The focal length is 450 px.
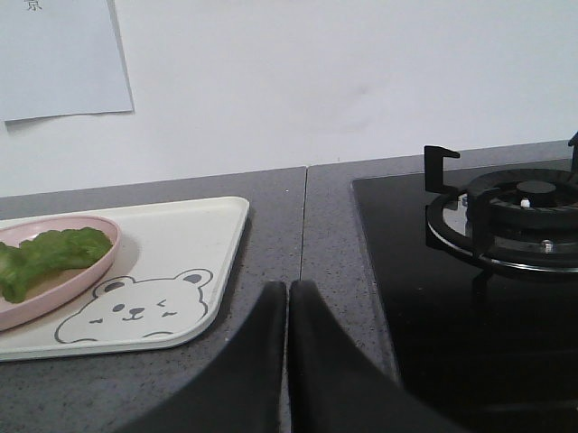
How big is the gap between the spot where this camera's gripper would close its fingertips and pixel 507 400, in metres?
0.169

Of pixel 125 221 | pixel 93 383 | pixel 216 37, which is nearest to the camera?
pixel 93 383

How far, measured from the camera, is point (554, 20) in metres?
0.597

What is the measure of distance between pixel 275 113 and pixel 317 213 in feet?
0.708

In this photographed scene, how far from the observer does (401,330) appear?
291mm

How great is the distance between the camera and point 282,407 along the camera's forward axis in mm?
264

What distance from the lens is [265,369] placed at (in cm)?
7.6

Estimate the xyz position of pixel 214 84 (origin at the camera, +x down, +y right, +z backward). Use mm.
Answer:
(-170, -107, -650)

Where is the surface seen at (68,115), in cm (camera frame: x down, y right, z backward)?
(-13.0, -32.7, -67.5)

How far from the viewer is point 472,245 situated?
14.45 inches

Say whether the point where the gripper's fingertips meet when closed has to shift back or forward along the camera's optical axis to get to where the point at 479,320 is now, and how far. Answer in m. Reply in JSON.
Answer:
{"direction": "forward", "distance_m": 0.171}

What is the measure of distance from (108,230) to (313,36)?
370mm

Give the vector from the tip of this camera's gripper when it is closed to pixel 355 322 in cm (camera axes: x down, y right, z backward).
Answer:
(5.3, 4.6, -19.4)

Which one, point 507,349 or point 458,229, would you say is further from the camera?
point 458,229

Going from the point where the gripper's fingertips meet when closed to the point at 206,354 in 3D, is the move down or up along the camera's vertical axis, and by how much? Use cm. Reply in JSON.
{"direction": "down", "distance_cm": 7.2}

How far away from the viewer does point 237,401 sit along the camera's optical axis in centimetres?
6.6

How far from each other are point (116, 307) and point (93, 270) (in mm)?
39

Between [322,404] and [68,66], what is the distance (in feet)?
2.293

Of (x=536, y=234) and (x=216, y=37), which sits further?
(x=216, y=37)

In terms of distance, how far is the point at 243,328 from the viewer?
9.1cm

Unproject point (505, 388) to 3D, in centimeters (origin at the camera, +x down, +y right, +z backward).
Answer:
(9.7, 11.2, -23.7)

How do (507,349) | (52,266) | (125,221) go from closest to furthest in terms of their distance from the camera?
(507,349)
(52,266)
(125,221)

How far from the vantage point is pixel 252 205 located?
55.8 centimetres

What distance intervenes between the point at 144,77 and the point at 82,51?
8.9 centimetres

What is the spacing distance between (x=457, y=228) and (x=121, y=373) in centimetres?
29.5

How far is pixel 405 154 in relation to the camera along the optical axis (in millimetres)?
673

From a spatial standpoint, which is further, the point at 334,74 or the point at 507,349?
the point at 334,74
